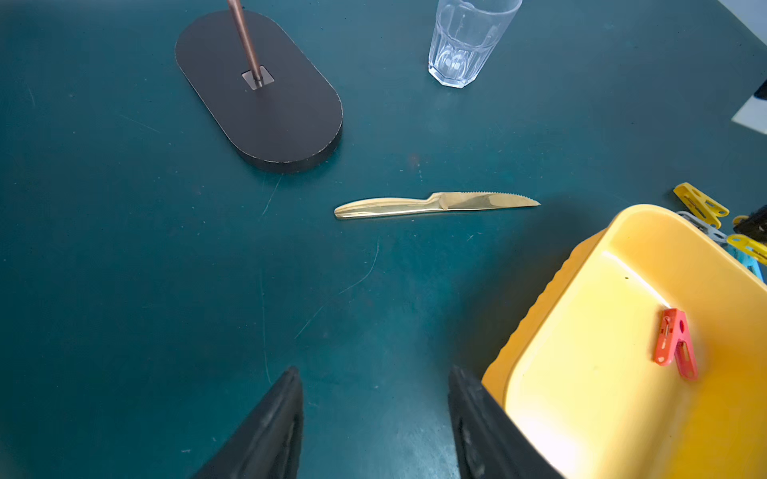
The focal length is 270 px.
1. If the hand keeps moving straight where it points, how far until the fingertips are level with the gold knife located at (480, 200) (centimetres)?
Around 20.4cm to go.
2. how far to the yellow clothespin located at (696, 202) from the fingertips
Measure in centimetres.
It's 42.3cm.
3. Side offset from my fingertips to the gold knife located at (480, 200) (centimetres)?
Roughly 10.6cm right.
